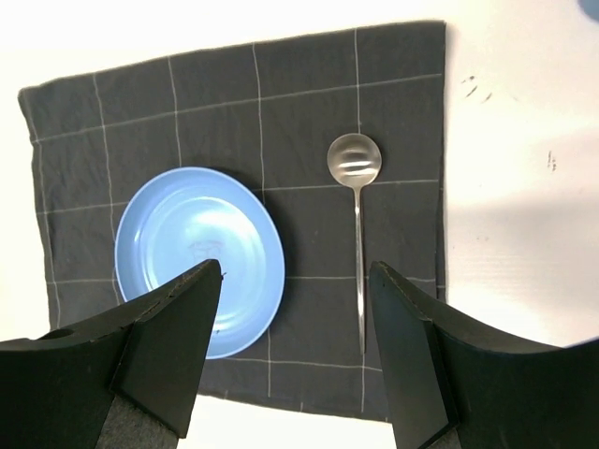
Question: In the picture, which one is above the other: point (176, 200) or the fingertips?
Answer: point (176, 200)

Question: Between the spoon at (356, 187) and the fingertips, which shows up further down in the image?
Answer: the fingertips

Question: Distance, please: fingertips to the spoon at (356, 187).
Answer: about 20.9 centimetres

